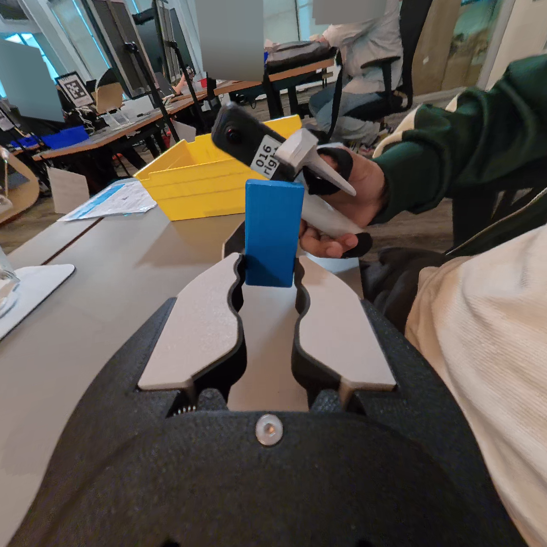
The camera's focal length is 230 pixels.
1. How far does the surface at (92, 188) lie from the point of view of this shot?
228.1 centimetres
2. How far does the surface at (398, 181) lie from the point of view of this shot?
25.6 centimetres
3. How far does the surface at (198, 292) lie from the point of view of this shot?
9.6 centimetres
